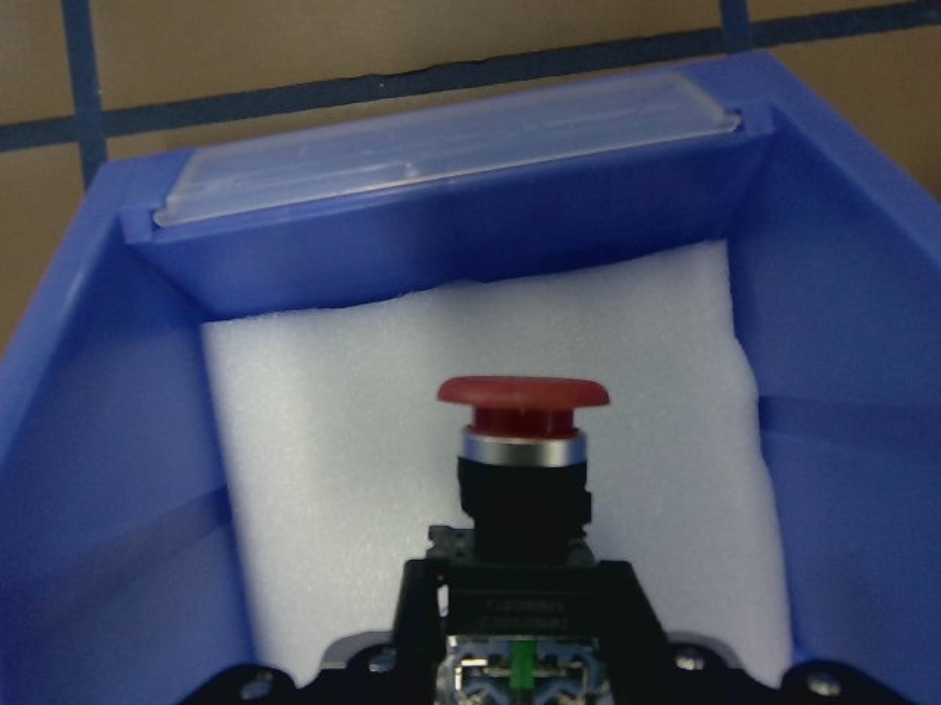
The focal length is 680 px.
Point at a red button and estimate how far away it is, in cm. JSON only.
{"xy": [515, 407], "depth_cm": 13.8}
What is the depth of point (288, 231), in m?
0.190
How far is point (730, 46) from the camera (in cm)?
25.2
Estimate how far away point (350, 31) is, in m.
0.250
